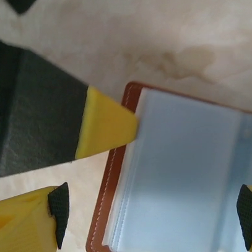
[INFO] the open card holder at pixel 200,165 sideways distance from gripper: Right by 28 millimeters
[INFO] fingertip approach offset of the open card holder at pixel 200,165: 43 millimeters
